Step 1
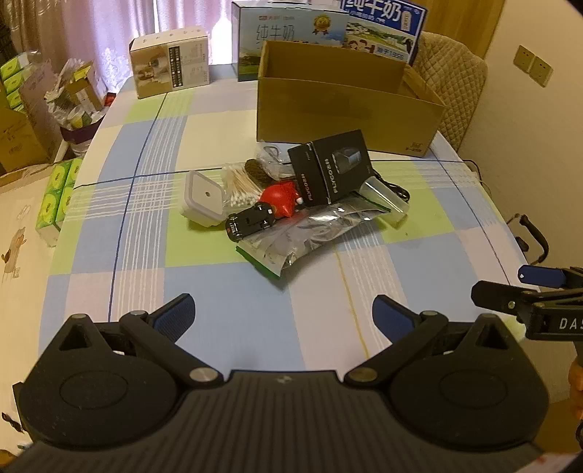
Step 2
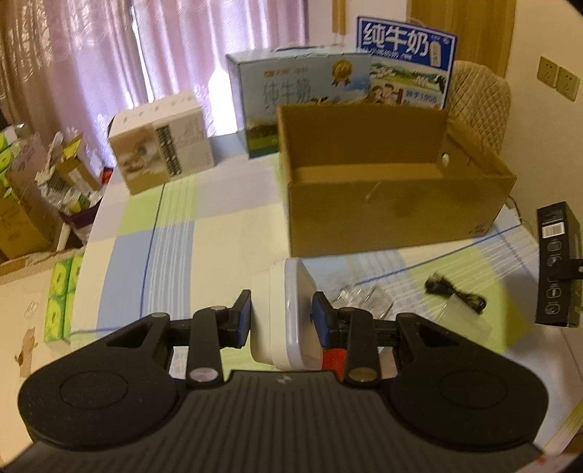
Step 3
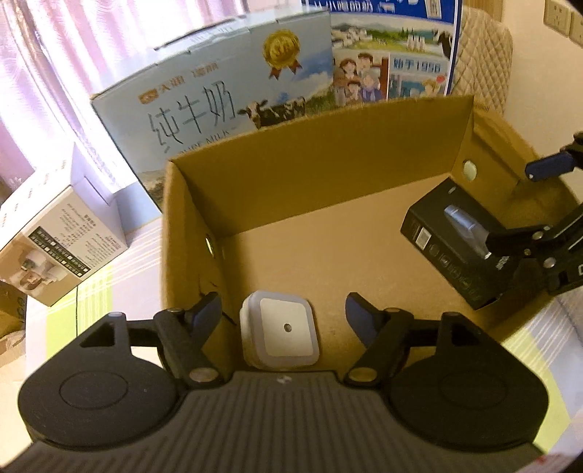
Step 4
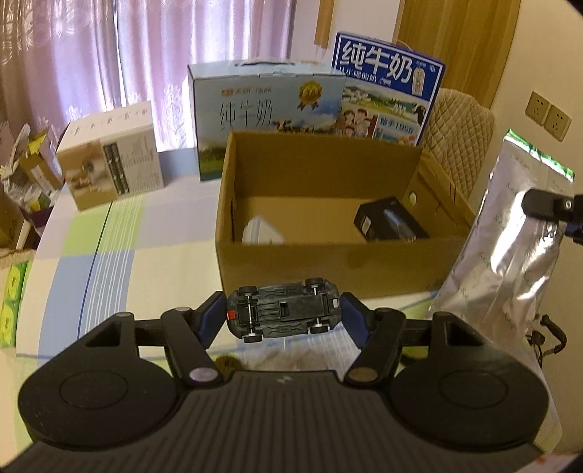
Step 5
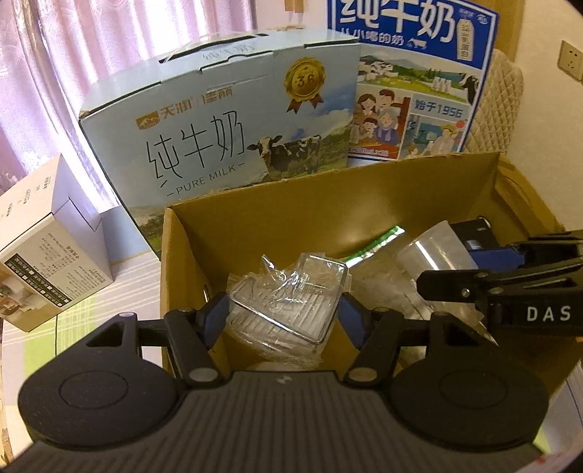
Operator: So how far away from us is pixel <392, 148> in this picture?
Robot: approximately 37.5 cm
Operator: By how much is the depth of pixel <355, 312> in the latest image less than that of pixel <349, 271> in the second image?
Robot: 23.4 cm
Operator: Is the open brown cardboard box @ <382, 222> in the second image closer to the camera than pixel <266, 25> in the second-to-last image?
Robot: yes
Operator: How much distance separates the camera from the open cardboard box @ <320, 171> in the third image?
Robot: approximately 26.8 cm
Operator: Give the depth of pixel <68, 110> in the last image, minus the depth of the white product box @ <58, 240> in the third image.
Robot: 51.7 cm
